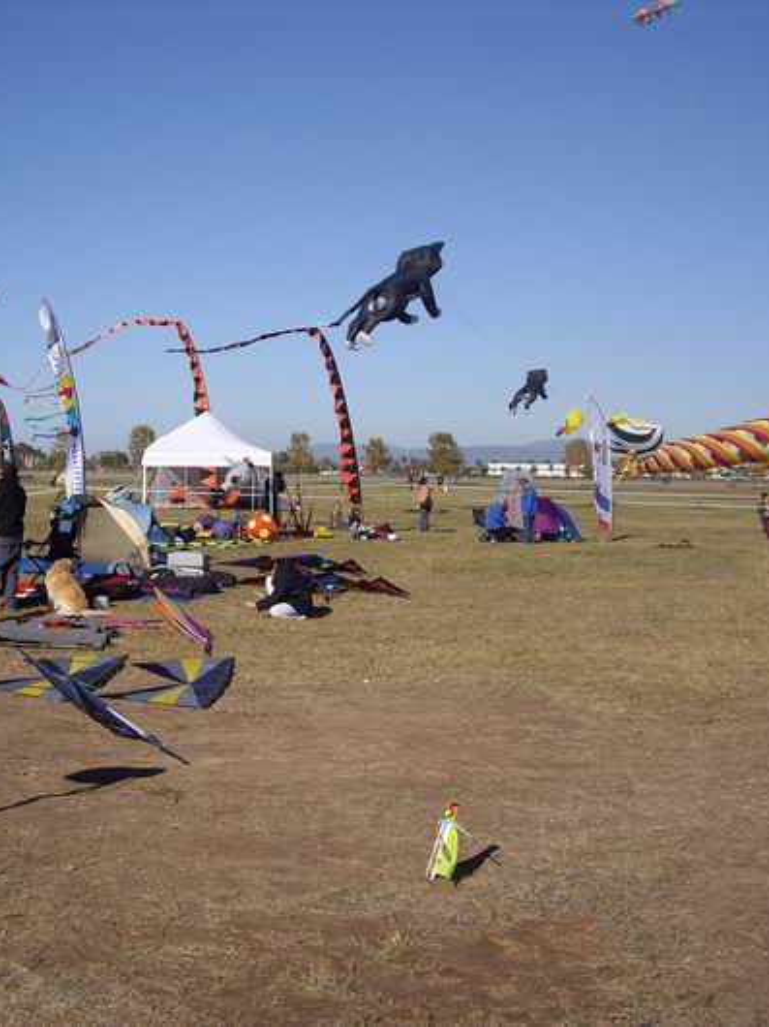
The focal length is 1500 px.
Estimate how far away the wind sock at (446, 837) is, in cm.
625.0
